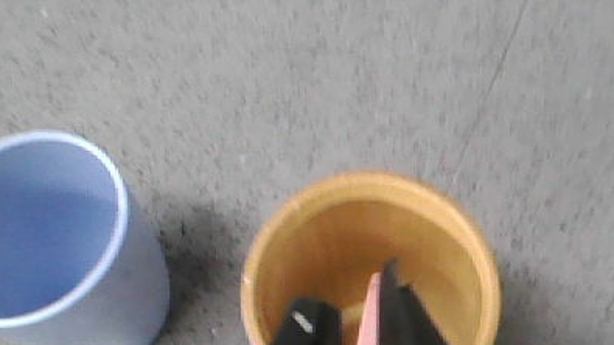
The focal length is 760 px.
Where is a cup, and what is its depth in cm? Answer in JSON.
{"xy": [38, 250], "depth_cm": 35.1}
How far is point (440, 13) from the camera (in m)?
0.46
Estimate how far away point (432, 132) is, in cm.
41.8
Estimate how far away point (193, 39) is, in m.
0.46
